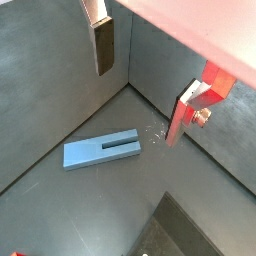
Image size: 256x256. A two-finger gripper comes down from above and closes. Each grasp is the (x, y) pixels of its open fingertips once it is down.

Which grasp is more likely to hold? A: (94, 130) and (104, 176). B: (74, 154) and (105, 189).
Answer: A

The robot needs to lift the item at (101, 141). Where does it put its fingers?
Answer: [[101, 134], [104, 168]]

